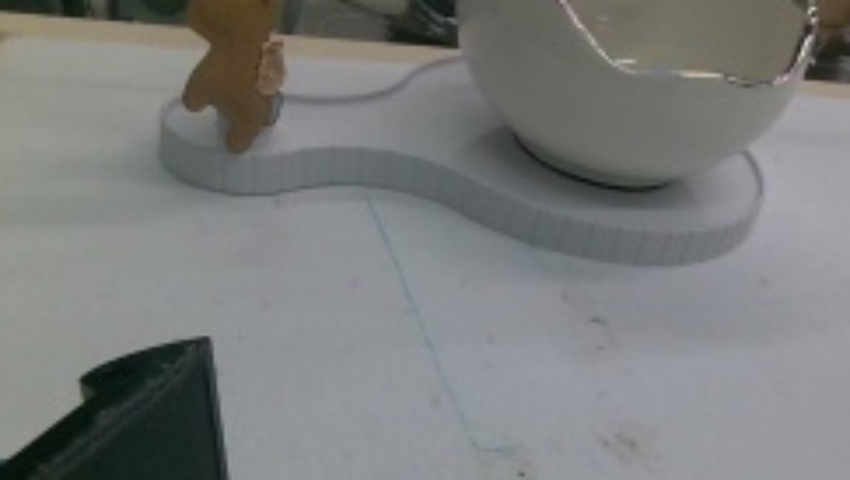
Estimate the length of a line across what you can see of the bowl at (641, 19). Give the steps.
True size ≈ 12.6 cm
Opposite edges: (463, 49), (813, 49)
Size in the image = 813 − 463 = 350 px
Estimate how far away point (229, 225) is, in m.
0.250
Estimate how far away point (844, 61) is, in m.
2.275
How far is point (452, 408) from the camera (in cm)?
20.7
